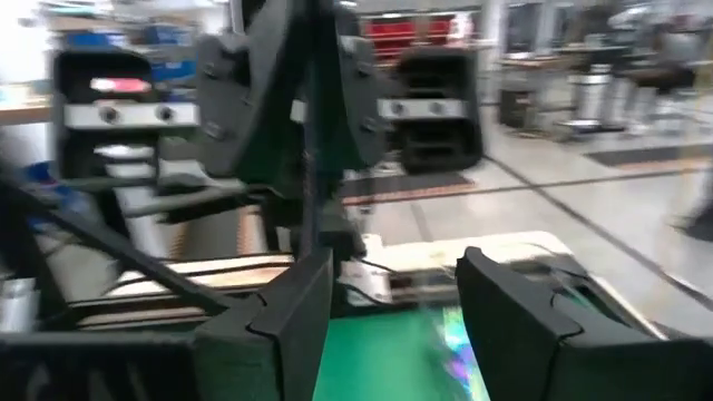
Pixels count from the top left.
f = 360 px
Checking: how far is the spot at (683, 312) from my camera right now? 5.2 feet
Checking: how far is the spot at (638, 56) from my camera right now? 12.7 feet
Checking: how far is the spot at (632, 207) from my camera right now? 8.3 feet
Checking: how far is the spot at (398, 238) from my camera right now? 7.6 feet
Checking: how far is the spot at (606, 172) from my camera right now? 10.3 feet
